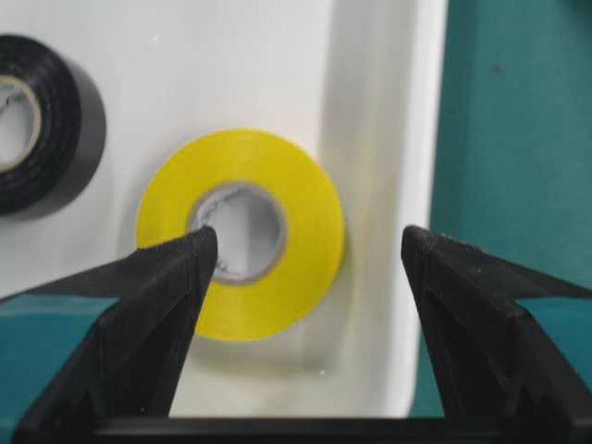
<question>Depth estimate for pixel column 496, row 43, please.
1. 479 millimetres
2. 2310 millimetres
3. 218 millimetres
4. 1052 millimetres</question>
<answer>3</answer>
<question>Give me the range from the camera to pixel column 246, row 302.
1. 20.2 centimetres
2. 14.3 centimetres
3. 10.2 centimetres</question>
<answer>1</answer>
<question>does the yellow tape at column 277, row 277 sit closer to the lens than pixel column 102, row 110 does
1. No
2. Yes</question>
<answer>2</answer>
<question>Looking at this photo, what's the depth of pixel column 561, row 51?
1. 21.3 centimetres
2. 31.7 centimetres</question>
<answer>1</answer>
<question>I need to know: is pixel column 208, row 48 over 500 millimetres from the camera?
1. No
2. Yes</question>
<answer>1</answer>
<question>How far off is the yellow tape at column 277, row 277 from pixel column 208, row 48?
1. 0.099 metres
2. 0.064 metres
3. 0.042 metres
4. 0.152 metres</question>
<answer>1</answer>
